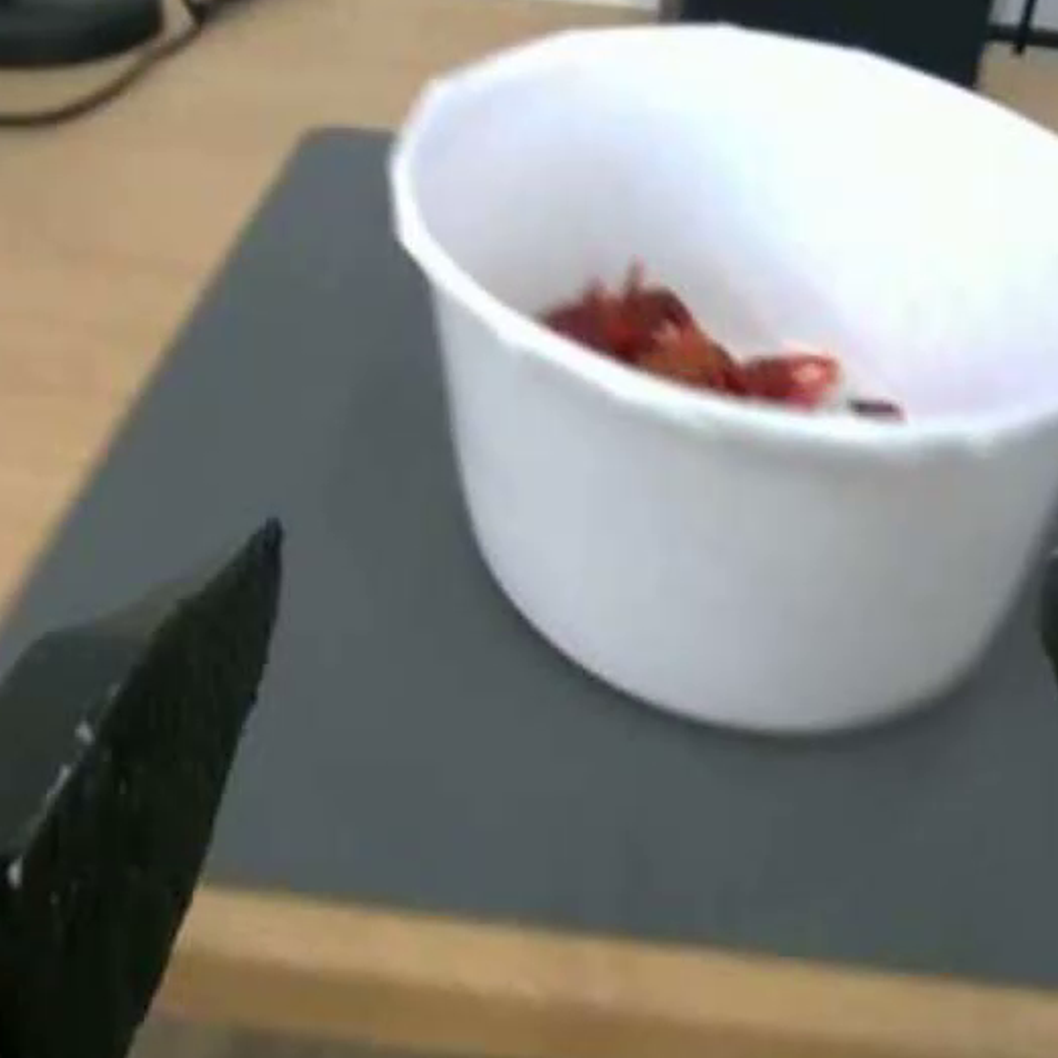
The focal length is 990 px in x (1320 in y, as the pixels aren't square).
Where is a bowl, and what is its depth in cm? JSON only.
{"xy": [786, 362], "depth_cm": 39.1}
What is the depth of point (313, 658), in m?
0.29
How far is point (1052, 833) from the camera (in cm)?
27.2
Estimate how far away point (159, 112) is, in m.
0.56
